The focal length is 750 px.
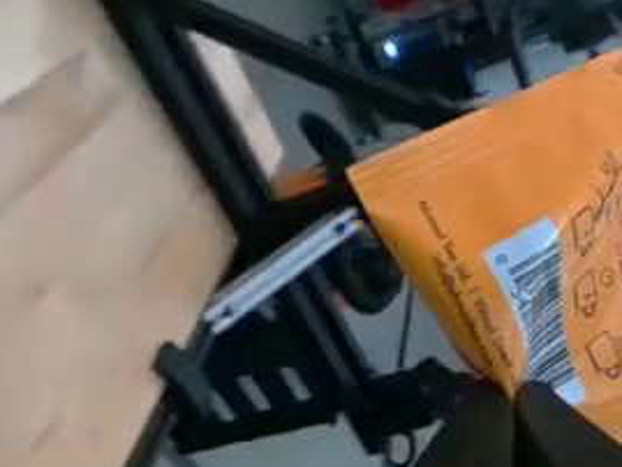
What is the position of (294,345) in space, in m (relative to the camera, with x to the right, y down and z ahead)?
(-0.013, 0.107, 0.720)

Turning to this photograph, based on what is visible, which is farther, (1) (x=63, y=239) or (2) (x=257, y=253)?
(2) (x=257, y=253)

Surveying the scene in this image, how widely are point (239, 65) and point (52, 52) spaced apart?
0.839ft

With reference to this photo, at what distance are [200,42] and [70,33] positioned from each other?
14.3 cm

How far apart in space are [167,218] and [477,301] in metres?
0.506

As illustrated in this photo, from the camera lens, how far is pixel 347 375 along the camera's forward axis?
754 mm

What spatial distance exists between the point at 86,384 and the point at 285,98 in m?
2.954

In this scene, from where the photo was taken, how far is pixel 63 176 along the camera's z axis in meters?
0.497

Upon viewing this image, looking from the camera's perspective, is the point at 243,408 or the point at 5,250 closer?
the point at 5,250

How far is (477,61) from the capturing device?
4.078m

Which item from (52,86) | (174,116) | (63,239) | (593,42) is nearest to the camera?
(63,239)

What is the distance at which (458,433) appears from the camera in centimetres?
8.3

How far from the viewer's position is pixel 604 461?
7.2 cm

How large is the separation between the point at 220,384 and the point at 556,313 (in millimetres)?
667

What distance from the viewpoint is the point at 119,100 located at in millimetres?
582

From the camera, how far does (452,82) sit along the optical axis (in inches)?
162.59

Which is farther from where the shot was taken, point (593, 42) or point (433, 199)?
point (593, 42)

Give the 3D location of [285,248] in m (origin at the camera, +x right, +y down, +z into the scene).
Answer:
(-0.018, 0.013, 0.632)

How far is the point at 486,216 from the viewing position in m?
0.104

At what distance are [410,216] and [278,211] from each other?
57.0 cm

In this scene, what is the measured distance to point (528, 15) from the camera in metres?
4.036

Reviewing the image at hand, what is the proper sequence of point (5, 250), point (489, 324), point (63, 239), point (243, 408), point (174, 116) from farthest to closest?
1. point (243, 408)
2. point (174, 116)
3. point (63, 239)
4. point (5, 250)
5. point (489, 324)

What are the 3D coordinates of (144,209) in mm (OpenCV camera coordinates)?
(-115, -16, 567)
